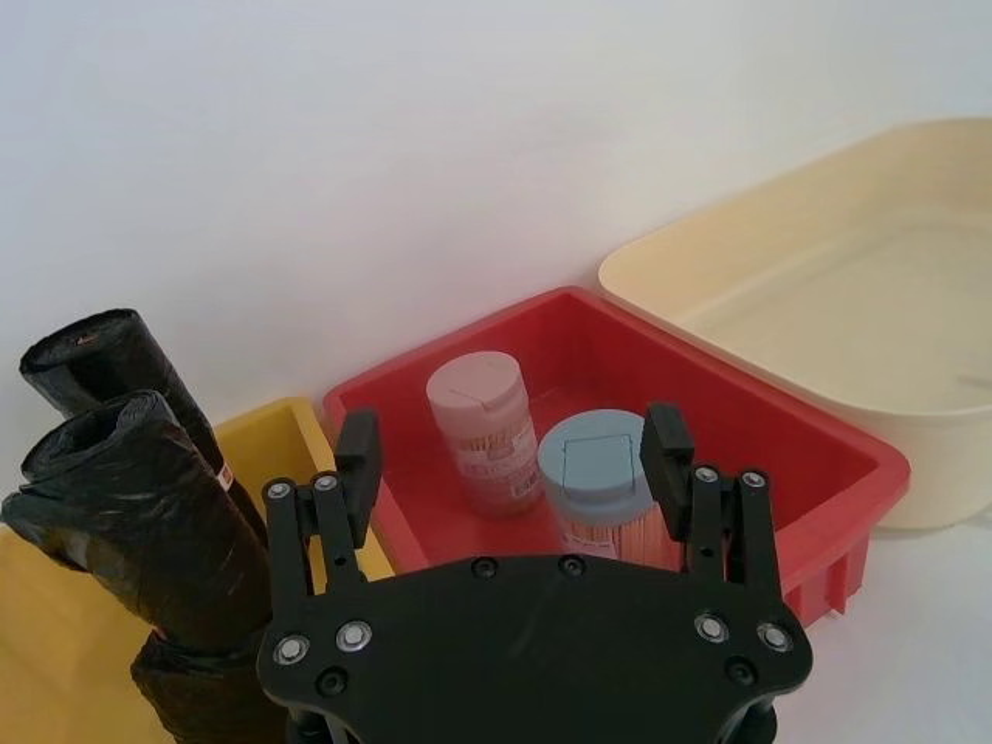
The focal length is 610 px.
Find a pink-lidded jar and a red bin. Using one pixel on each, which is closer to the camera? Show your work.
Pink-lidded jar: pixel (476, 422), depth ≈ 30.3 cm
Red bin: pixel (843, 465), depth ≈ 24.7 cm
Comparison: 24.7 < 30.3
Answer: red bin
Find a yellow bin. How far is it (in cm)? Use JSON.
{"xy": [287, 428], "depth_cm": 36.4}
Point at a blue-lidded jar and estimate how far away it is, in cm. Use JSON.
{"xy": [599, 475], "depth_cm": 23.6}
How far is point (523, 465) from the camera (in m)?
0.33
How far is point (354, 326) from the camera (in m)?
0.37
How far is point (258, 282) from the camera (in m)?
0.34
